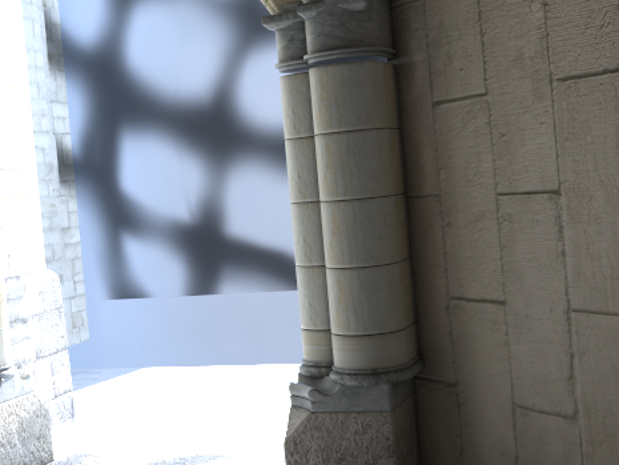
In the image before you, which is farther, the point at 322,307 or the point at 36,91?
the point at 36,91

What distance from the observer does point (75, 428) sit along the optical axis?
5.81 metres

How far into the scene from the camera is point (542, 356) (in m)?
3.72

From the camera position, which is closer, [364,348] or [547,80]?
[547,80]

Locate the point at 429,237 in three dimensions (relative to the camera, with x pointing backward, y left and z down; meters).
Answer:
(-4.21, -0.42, 0.02)

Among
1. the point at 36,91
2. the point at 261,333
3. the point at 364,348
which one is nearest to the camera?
the point at 364,348

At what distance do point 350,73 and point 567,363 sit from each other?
1.19m

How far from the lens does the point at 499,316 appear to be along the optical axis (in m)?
3.89

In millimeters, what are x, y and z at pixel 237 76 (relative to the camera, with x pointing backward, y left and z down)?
(-6146, 376, -813)

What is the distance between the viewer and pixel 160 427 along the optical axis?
5.69 meters

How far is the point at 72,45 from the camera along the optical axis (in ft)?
21.1

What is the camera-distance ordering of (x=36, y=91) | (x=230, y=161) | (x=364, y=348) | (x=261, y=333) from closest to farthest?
(x=364, y=348), (x=230, y=161), (x=36, y=91), (x=261, y=333)

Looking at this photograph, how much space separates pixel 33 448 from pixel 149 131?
202cm

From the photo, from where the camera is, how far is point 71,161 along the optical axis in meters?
6.48

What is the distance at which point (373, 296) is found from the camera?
405 centimetres

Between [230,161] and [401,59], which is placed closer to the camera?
[401,59]

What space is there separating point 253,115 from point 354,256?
2243 mm

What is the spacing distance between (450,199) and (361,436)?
2.84 feet

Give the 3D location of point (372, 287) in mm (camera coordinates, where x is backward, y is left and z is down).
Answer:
(-4045, -210, 186)

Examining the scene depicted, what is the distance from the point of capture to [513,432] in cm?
389

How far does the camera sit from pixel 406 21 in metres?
4.20

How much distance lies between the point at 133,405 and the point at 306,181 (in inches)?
99.5

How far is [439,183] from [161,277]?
717cm
